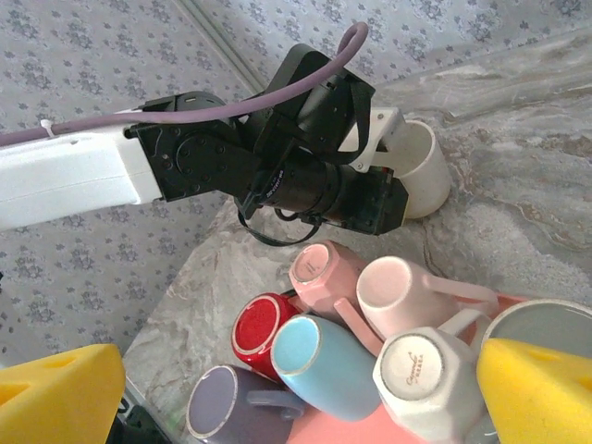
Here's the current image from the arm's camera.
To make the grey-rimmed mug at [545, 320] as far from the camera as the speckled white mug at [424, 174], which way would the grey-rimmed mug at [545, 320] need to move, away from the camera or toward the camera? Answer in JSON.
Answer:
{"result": "away from the camera"}
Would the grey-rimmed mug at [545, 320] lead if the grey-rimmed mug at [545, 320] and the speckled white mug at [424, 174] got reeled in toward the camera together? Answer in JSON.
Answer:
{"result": "yes"}
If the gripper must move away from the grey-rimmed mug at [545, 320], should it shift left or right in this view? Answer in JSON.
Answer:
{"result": "left"}
